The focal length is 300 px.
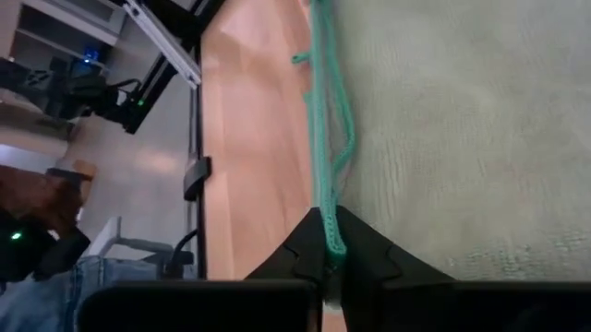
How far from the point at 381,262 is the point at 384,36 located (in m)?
0.171

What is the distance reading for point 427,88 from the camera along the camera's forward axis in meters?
0.162

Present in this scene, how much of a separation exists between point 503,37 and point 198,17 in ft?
1.436

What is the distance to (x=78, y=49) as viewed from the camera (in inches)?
194.92

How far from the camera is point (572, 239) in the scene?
0.346 feet

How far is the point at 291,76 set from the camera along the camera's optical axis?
262 mm

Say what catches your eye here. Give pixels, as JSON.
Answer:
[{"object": "hem", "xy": [319, 138]}]

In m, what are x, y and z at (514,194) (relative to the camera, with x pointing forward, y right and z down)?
(0.121, 0.090, 0.011)

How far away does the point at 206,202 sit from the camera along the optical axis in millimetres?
317

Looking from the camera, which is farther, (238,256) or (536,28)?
(238,256)

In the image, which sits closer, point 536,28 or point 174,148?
point 536,28

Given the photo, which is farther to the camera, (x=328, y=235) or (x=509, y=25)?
(x=509, y=25)

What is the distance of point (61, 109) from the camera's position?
0.529 m

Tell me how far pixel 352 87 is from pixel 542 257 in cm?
13.7

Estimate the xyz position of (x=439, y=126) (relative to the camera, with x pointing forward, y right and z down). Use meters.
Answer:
(0.152, 0.073, -0.021)

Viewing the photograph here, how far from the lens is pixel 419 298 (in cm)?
4.3

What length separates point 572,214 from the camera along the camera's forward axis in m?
0.107

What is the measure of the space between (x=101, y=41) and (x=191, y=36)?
5.924 metres
